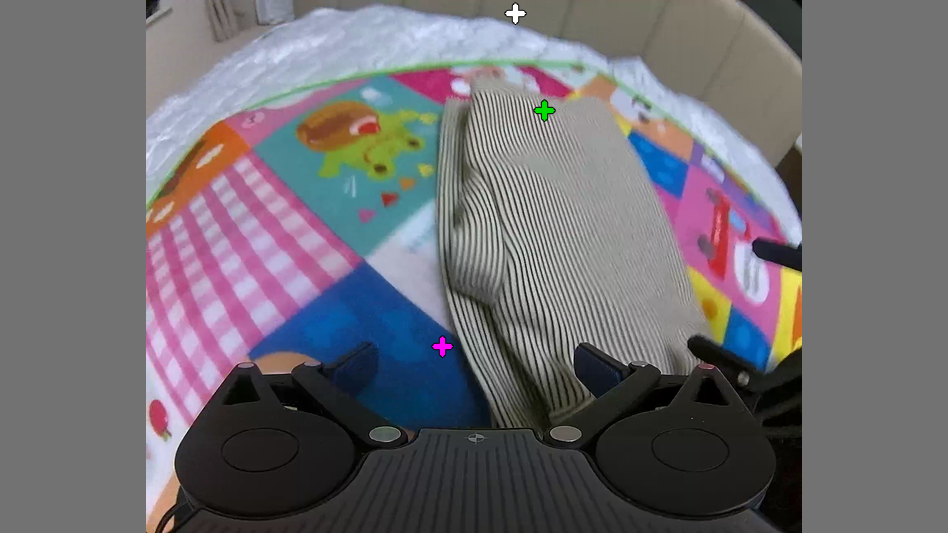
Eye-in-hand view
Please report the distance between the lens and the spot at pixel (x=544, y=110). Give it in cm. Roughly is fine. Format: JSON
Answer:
{"answer_cm": 26}
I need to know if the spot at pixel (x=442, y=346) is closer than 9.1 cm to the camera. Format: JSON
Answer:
{"answer": false}
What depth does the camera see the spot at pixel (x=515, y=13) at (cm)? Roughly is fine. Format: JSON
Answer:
{"answer_cm": 46}
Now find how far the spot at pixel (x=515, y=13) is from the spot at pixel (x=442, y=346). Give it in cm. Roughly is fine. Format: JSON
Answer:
{"answer_cm": 66}
